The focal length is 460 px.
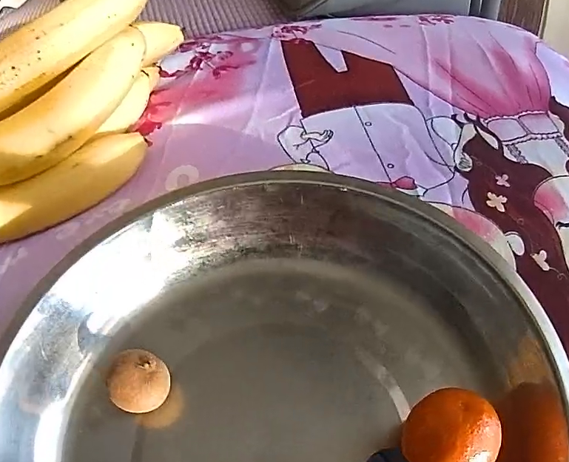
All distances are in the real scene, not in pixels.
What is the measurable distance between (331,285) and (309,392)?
0.052 meters

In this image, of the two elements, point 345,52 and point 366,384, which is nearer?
point 366,384

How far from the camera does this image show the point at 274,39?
0.371 metres

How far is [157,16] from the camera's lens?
432 mm

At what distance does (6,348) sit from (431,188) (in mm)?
223

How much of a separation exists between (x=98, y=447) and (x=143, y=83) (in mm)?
235

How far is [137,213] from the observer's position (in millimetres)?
197

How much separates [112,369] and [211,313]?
0.176ft

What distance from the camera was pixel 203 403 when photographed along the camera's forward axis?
17.5 centimetres

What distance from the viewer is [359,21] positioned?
38.9cm

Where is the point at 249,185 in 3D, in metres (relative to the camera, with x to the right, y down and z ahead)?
(-0.015, -0.021, 0.207)

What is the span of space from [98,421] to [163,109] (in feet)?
0.733

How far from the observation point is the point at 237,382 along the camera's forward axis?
181 millimetres

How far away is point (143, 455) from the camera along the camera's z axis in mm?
159

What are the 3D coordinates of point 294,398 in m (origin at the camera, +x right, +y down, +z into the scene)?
(0.006, 0.067, 0.176)

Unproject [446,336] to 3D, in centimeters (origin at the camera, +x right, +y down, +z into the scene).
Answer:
(7.2, 4.2, 18.6)

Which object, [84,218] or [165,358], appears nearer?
[165,358]

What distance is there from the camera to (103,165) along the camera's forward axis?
251 mm

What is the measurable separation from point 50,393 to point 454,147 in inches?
10.23

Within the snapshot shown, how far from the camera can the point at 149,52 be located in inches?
10.79

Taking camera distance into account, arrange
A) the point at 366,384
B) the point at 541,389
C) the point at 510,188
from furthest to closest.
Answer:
the point at 510,188, the point at 366,384, the point at 541,389

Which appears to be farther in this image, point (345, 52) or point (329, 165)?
point (345, 52)

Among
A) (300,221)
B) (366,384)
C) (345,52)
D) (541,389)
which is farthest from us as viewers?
(345,52)
